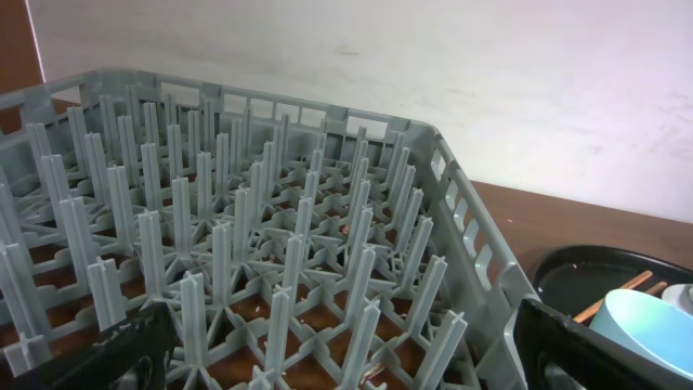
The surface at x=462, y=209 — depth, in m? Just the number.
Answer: 0.363
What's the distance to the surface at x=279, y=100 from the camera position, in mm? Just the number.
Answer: 509
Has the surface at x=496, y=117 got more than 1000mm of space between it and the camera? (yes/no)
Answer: no
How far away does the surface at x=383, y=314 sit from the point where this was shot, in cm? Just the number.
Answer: 31.5
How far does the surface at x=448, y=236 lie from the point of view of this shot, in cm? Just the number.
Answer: 37.5
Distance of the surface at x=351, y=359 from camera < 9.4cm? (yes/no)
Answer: no
